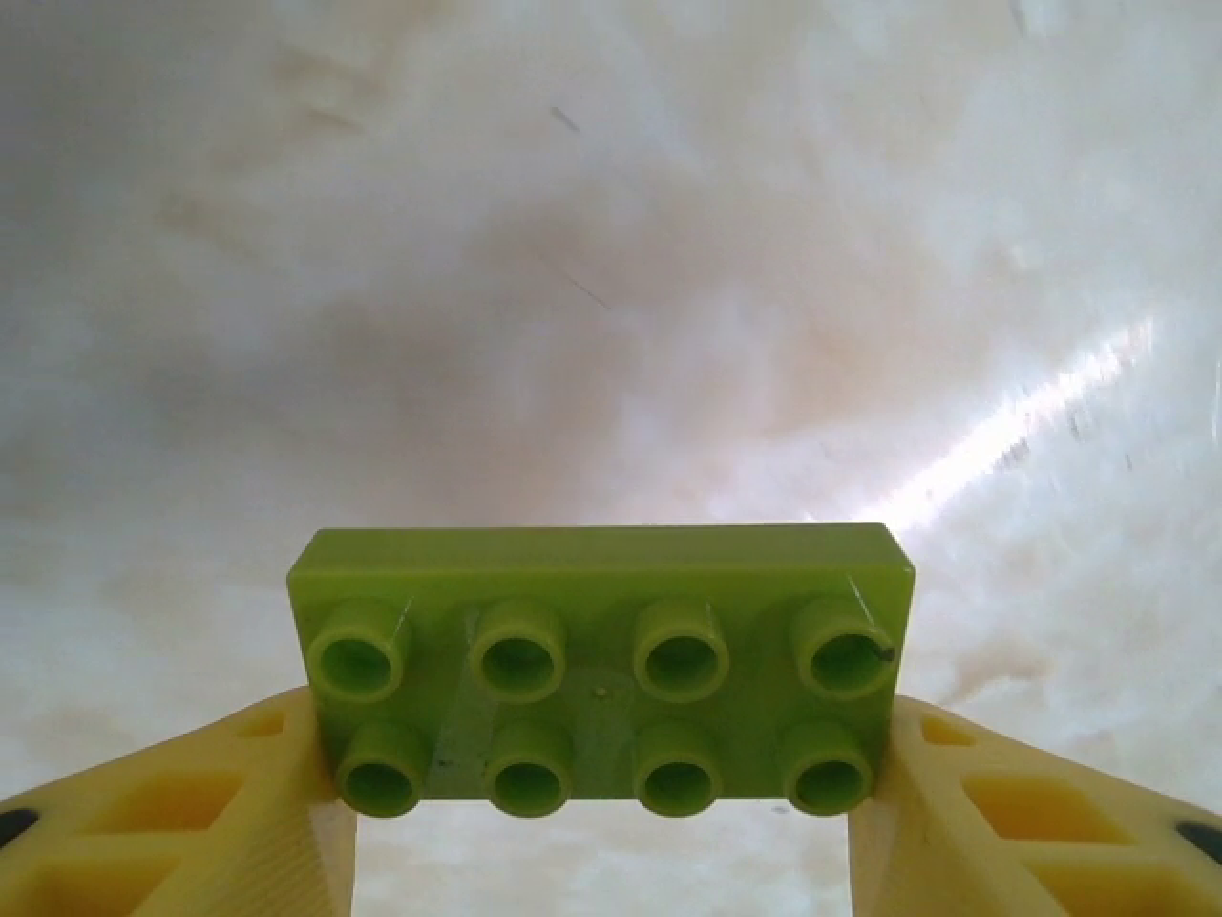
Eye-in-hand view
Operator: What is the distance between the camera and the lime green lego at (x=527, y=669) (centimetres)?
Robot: Roughly 7.7 centimetres.
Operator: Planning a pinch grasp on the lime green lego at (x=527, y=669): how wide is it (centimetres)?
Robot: Roughly 3.1 centimetres.
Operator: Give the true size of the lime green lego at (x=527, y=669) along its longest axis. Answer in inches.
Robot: Roughly 2.3 inches.
